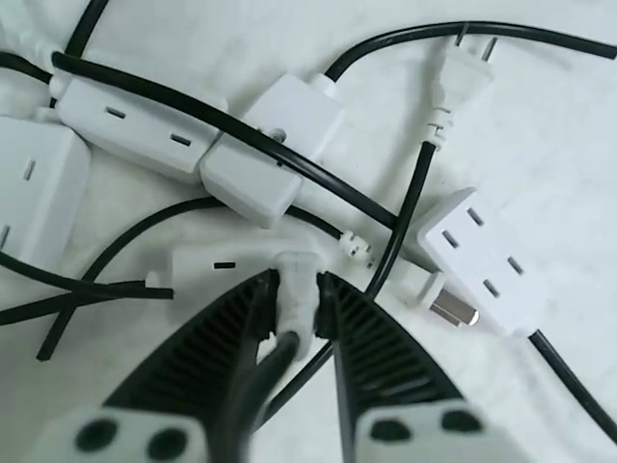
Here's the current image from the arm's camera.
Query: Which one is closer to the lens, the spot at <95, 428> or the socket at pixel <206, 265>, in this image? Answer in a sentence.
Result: For the spot at <95, 428> versus the socket at pixel <206, 265>, closer to the camera is the spot at <95, 428>.
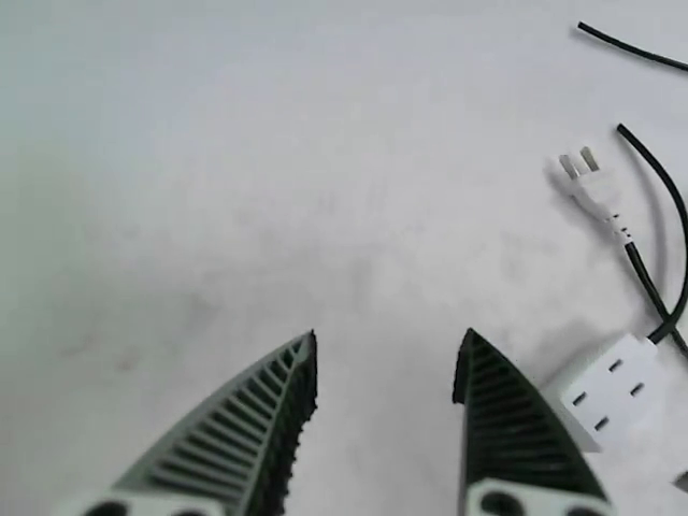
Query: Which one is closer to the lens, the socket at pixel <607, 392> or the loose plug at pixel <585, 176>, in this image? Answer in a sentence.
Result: For the socket at pixel <607, 392> versus the loose plug at pixel <585, 176>, closer to the camera is the socket.
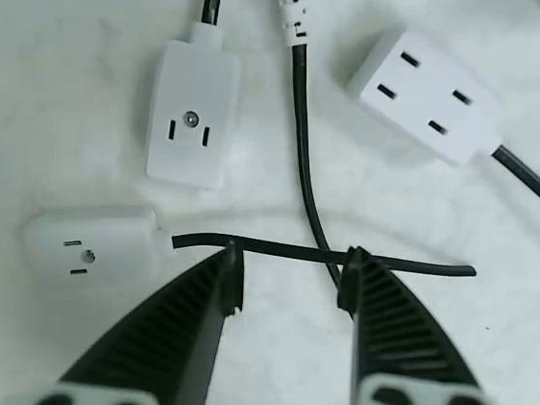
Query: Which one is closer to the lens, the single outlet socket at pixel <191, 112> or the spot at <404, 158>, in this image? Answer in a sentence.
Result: For the single outlet socket at pixel <191, 112> versus the spot at <404, 158>, closer to the camera is the single outlet socket at pixel <191, 112>.
